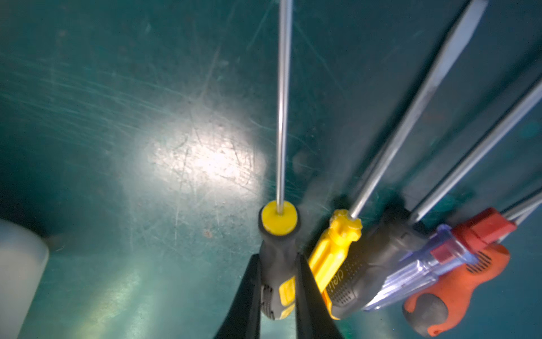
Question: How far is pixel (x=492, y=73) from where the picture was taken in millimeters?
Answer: 72 millimeters

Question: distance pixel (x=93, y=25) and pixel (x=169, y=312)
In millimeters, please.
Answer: 217 millimeters

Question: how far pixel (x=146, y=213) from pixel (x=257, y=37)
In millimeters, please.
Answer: 110 millimeters

